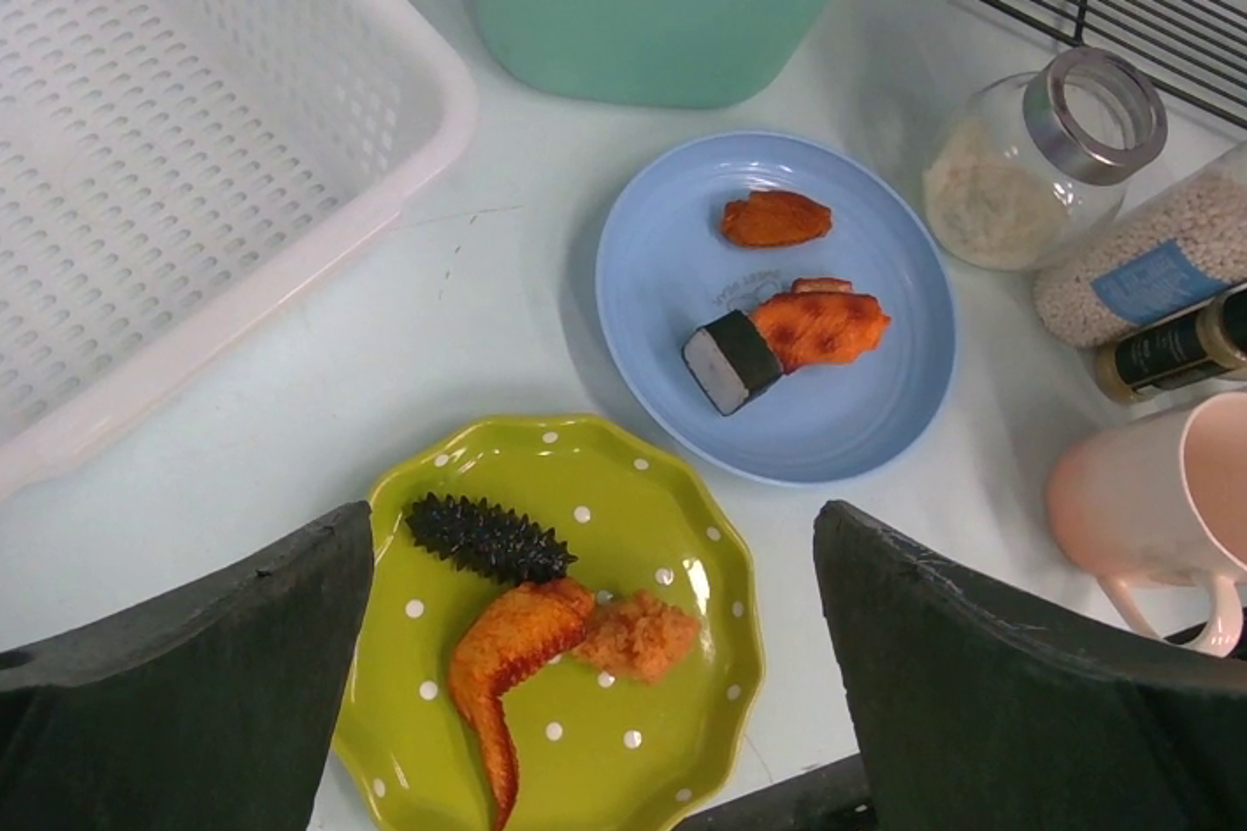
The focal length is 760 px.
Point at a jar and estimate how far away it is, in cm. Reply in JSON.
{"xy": [1058, 130], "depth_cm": 35.9}
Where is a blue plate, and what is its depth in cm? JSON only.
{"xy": [840, 417], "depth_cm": 39.9}
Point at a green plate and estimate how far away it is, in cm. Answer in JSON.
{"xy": [566, 469], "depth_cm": 35.8}
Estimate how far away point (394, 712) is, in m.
0.314
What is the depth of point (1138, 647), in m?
0.077
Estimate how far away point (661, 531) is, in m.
0.358
